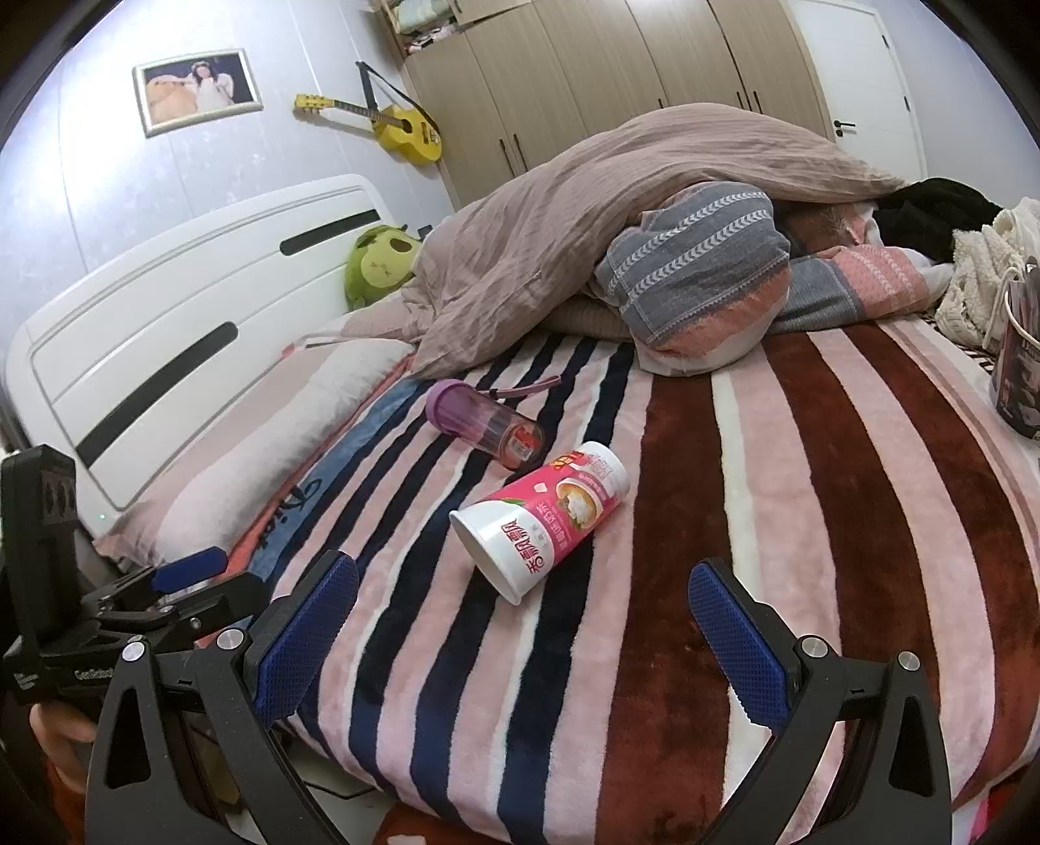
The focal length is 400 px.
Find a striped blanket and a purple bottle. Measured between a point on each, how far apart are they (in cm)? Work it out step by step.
Striped blanket: pixel (853, 470), depth ~ 24.1 cm
Purple bottle: pixel (463, 412), depth ~ 46.9 cm
Gap across the image ~ 34.3 cm
Depth gap = 46.9 - 24.1 = 22.8 cm
Distance = sqrt(gap across the image**2 + depth gap**2) = sqrt(34.3**2 + 22.8**2) = 41.2 cm
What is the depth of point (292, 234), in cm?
96.4
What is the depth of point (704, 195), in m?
0.38
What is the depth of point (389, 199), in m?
1.51
